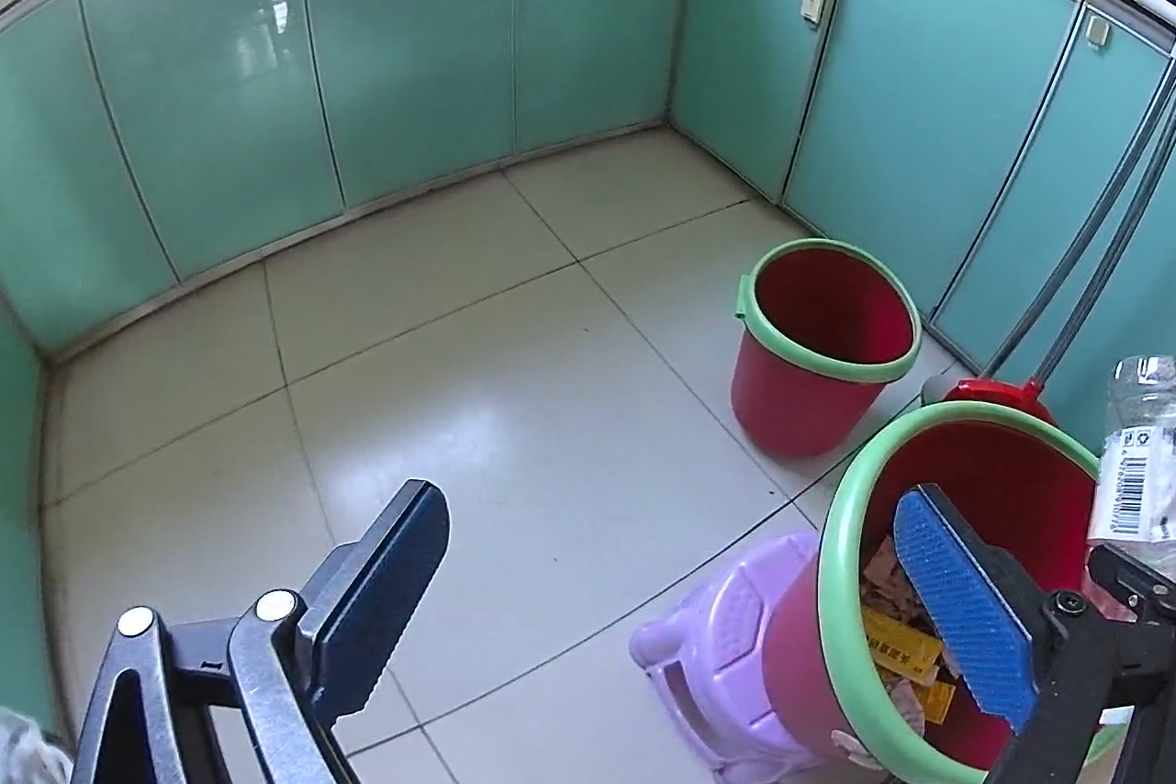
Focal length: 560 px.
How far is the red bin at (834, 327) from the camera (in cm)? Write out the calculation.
Real size ~ 30.9 cm
Edge pixels: (737, 418), (881, 264)
Size in the image = sqrt((881 - 737)**2 + (418 - 264)**2) = 211 px
Depth = focal length * real size / size in the image = 560 * 30.9 / 211 = 82.0 cm
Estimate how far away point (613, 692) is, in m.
0.568
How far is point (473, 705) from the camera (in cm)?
53.1
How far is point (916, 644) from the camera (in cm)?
36.3
